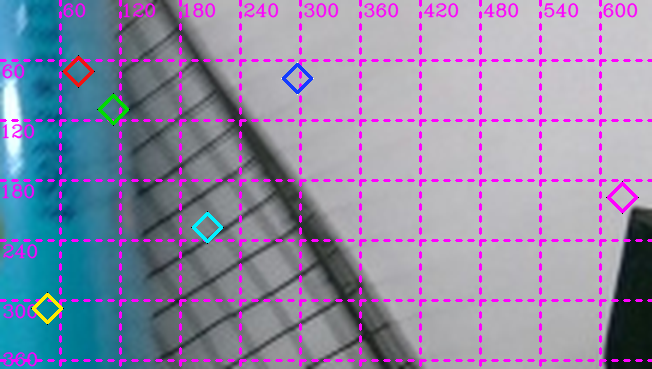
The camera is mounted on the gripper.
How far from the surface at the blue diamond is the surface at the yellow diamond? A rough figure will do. 0.12 m
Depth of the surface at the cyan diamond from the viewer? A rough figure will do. 0.24 m
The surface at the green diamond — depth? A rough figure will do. 0.20 m
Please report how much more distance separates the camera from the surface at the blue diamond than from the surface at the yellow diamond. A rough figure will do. 0.09 m
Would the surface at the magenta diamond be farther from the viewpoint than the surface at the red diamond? Yes
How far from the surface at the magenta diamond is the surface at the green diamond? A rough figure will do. 0.14 m
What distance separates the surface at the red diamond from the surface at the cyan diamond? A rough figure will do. 0.07 m
